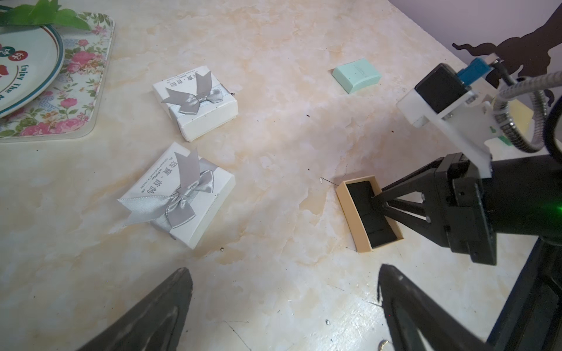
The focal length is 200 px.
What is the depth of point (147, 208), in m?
0.170
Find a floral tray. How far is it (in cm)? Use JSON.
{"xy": [59, 116], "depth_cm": 23.1}
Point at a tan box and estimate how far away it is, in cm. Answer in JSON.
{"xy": [363, 246], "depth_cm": 22.5}
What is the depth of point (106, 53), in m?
0.284
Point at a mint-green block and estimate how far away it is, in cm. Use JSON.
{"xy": [356, 75], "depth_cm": 35.3}
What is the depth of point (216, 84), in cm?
25.3
